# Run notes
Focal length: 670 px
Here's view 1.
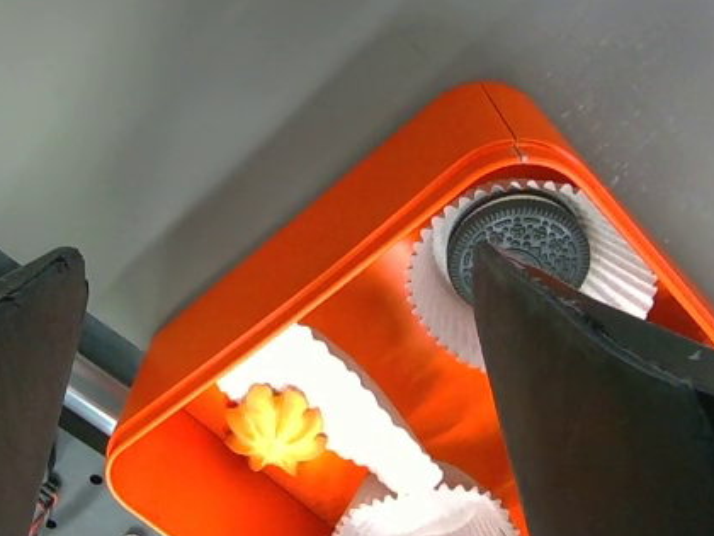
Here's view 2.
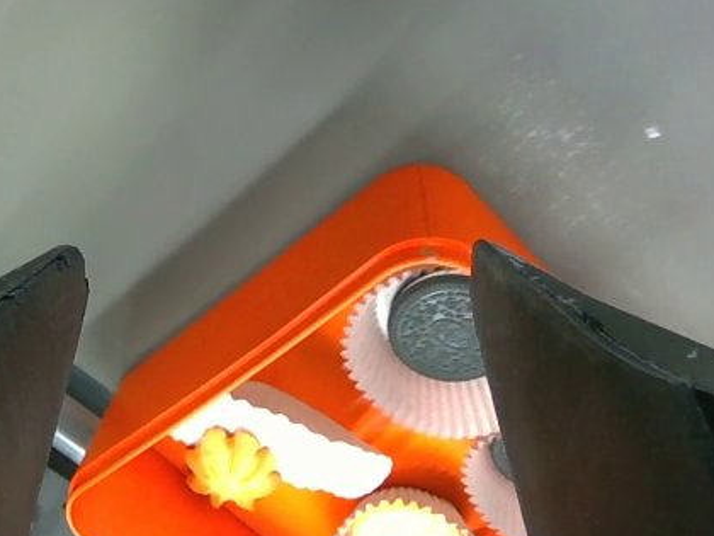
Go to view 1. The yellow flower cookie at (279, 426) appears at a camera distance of 262 mm.
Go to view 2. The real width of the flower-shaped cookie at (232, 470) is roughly 36 mm.
